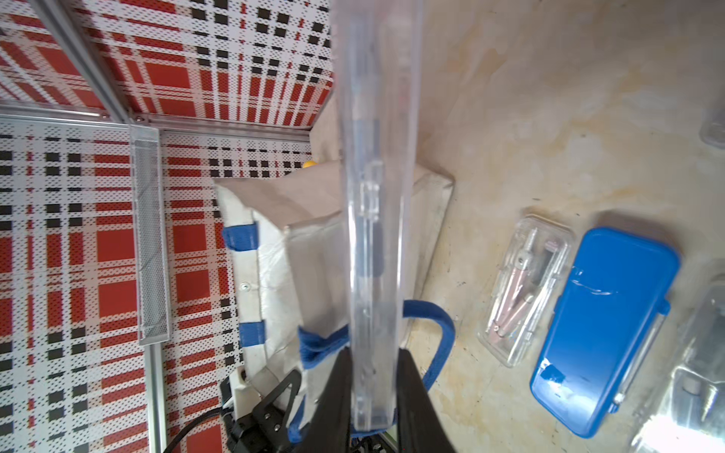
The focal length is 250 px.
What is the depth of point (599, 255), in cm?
18.9
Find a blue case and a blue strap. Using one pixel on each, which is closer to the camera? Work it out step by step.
Blue case: pixel (610, 305), depth ≈ 18.5 cm
Blue strap: pixel (240, 236), depth ≈ 26.4 cm
Compare the depths: 18.5 < 26.4
Answer: blue case
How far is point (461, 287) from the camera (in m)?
0.312
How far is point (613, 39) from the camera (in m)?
0.183
